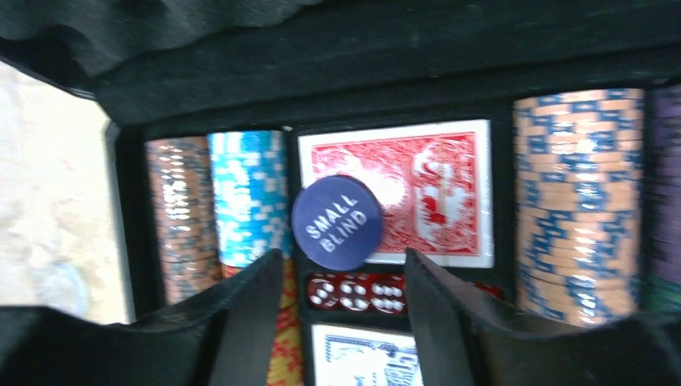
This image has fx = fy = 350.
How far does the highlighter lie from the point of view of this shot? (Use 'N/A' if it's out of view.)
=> N/A
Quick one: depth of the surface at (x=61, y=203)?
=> 29.9 centimeters
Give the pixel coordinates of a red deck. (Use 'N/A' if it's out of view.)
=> (x=434, y=193)
